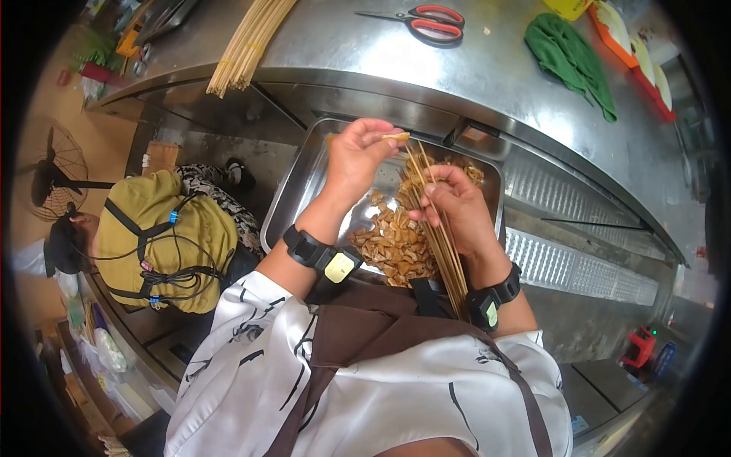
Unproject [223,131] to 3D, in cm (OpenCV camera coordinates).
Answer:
(-75.3, -46.6, 99.2)

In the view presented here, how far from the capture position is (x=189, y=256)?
0.47m

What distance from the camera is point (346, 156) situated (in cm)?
27.2

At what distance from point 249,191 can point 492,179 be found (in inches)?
41.66

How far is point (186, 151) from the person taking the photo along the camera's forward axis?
114.5cm

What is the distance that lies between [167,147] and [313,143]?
894 mm

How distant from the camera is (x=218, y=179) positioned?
2.721 ft

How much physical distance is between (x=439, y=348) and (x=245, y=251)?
0.60 meters

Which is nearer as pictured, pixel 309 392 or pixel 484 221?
pixel 309 392

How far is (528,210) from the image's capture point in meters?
0.96

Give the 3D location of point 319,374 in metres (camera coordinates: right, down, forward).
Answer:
(-0.037, 0.120, 0.152)

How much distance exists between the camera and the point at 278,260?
276 mm

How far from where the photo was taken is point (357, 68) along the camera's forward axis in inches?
9.28

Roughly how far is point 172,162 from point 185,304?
0.65 meters

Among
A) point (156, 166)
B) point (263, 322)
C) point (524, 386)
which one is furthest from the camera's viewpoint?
point (156, 166)

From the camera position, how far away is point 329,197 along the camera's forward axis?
10.73 inches

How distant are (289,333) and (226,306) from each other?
0.13 m

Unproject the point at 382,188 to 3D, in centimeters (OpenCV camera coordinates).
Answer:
(2.8, -6.0, 43.2)

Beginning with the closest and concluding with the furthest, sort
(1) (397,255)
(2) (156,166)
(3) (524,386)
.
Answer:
1. (3) (524,386)
2. (1) (397,255)
3. (2) (156,166)

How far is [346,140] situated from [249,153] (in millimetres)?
1019

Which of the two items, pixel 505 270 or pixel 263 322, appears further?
pixel 505 270

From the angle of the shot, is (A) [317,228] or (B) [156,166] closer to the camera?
(A) [317,228]

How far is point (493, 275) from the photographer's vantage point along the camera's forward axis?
263mm
